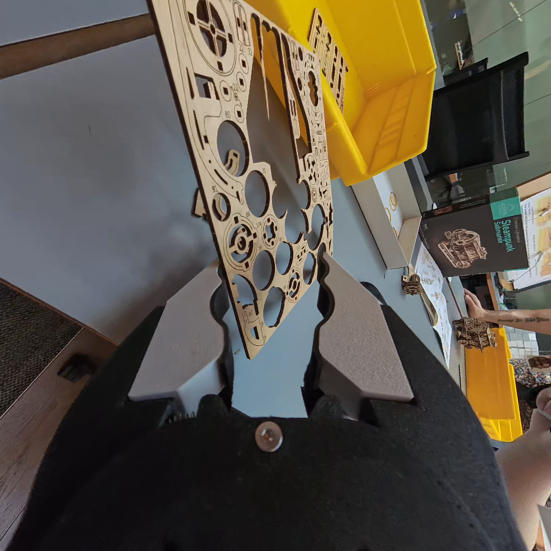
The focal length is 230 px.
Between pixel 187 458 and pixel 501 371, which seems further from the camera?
pixel 501 371

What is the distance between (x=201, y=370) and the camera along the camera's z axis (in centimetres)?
6.8

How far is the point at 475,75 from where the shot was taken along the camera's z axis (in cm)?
93.3

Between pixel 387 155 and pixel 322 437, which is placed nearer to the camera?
pixel 322 437

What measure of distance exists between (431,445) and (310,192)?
15.8 centimetres

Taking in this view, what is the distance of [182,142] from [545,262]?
0.880 m

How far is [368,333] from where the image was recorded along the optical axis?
0.079 m

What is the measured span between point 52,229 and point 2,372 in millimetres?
755

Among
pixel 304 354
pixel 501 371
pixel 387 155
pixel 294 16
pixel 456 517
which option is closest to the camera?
pixel 456 517

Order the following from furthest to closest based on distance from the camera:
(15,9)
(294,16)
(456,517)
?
(294,16) > (15,9) > (456,517)

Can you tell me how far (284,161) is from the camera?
0.765 feet

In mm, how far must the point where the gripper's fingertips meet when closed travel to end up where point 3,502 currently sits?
893

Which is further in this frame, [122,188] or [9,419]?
[9,419]

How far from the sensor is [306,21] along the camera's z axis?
294mm

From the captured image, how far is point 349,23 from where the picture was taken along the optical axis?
0.352 meters

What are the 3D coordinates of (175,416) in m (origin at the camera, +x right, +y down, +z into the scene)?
(-0.027, 0.039, 0.063)

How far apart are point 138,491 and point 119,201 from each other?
0.130 metres

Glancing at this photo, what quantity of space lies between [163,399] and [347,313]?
66 millimetres

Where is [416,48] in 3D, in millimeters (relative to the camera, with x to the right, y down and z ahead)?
(212, -343, 349)

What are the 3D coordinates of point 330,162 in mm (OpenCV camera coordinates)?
(60, -125, 256)

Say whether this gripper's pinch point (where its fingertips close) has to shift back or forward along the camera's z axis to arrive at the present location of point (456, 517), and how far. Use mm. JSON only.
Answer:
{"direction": "back", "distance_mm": 113}

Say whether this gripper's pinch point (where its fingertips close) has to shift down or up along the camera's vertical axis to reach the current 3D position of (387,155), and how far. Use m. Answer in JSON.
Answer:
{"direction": "up", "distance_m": 0.113}

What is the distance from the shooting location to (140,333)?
3.15 inches

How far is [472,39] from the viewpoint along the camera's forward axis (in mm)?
2746

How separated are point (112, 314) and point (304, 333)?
0.509 feet

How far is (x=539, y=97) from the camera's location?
2832 mm

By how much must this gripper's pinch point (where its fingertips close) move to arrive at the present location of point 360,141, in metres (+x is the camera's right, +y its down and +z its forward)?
(0.114, -0.165, 0.156)
